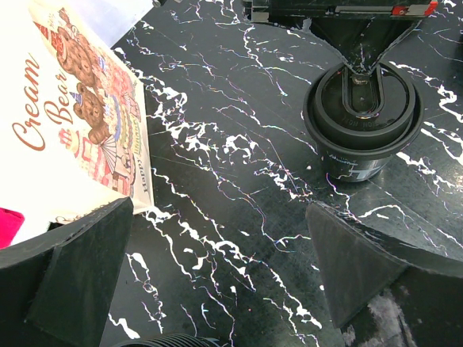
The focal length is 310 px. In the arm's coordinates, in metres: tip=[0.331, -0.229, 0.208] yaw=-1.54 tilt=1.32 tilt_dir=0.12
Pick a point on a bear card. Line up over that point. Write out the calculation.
Bear card: at (59, 150)
Spot straight below the gripper: (281, 265)
Error right in the picture ≈ -0.160 m
Error up in the picture ≈ 0.079 m
Picture right, in the arm's axes = (cos(yaw), sin(yaw)) = (cos(-1.54), sin(-1.54)) = (0.031, -1.000)
Picture up, in the arm's axes = (-sin(yaw), cos(yaw)) = (1.000, 0.031)
Move = error right × picture right + error up × picture up = -0.160 × (0.031, -1.000) + 0.079 × (1.000, 0.031) = (0.074, 0.162) m
Target = tip + move = (0.331, -0.229) + (0.074, 0.162) = (0.405, -0.067) m
Distance to move = √(0.074² + 0.162²) = 0.178 m
Lined up to begin with (within 0.02 m)? 0.178 ≥ 0.02, so no
